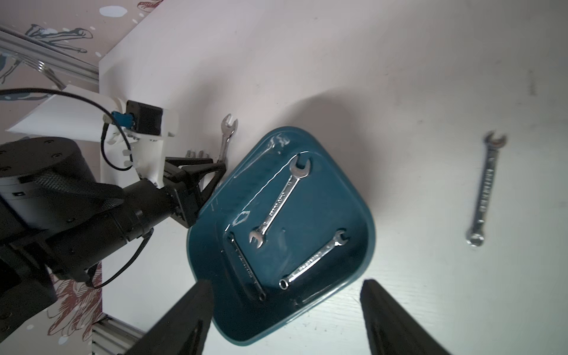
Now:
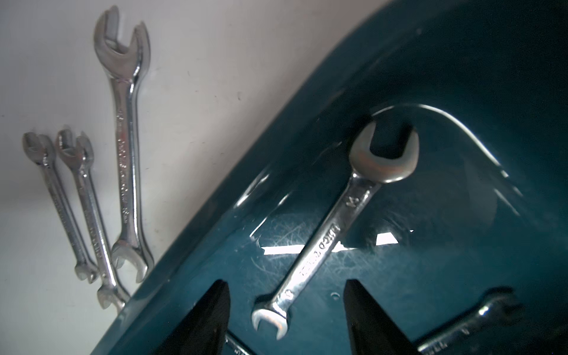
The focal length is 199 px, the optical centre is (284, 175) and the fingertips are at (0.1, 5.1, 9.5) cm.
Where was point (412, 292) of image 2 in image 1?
[311, 229]
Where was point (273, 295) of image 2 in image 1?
[259, 226]
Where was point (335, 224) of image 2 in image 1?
[283, 192]
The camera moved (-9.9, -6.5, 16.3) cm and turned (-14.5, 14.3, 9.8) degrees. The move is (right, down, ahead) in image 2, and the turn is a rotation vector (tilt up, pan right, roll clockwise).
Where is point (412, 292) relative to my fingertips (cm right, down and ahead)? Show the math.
Same point in image 1: (311, 229)
Lens distortion: small
With the camera's turn undone = (311, 229) rotated by (14.5, -14.3, -9.8) degrees = (265, 176)
Disparity in x = 265 − 412 = -147 px
Pixels from centre = 265 − 284 = -19 px
Depth = (focal length × move right − pixels from centre × move ahead) ÷ disparity = (199 × (-9.9) − (-19) × 16.3) ÷ (-147) = (-1970.1 − (-309.7)) ÷ (-147) = -1660.4 ÷ (-147) = 11.3 cm
Right of the camera ≈ 7.3 cm
Down from the camera ≈ 6.2 cm
From the fingertips = (right, down, depth) − fingertips = (7.3, 6.2, 11.3) − (0.1, 5.1, 9.5) = (7.2, 1.1, 1.8) cm
Between the fingers? no
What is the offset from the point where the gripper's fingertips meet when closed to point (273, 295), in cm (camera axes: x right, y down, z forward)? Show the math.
Same point in image 1: (259, 226)
Lens distortion: small
With the camera's turn undone = (259, 226) rotated by (14.5, -14.3, -9.8) degrees = (213, 184)
Disparity in y = 184 − 295 = -111 px
Pixels from centre = 184 − 175 = 9 px
Depth = (focal length × move down − pixels from centre × move ahead) ÷ disparity = (199 × (-6.5) − 9 × 16.3) ÷ (-111) = (-1293.5 − 146.7) ÷ (-111) = -1440.2 ÷ (-111) = 13.0 cm
Right of the camera ≈ -0.7 cm
Down from the camera ≈ 7.3 cm
From the fingertips = (right, down, depth) − fingertips = (-0.7, 7.3, 13.0) − (0.1, 5.1, 9.5) = (-0.8, 2.2, 3.5) cm
Between the fingers? no
